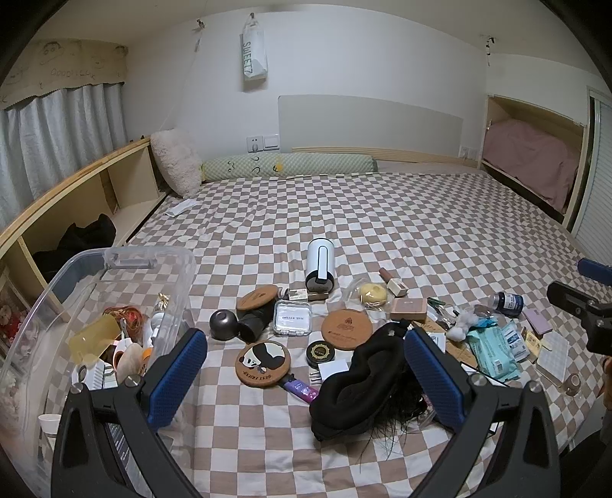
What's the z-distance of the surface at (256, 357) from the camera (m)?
about 0.377 m

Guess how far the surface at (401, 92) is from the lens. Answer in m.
about 0.962 m

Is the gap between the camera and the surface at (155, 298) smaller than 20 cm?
no

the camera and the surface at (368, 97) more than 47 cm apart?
yes

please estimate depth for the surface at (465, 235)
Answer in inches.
about 26.1 in

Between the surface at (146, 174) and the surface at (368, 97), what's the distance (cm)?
about 114.8 cm

